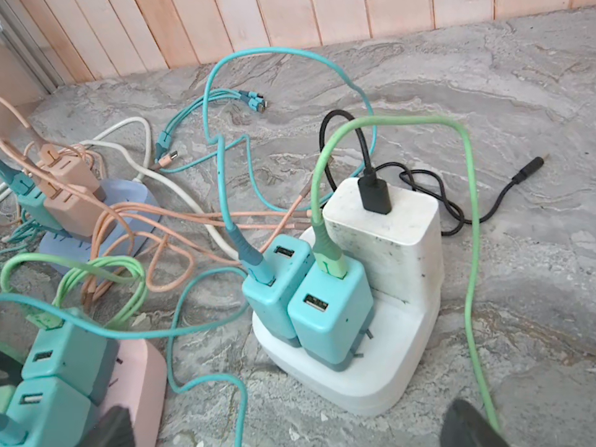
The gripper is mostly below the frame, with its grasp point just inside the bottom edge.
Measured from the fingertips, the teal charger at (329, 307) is 10 cm away.
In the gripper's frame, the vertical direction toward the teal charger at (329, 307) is down.
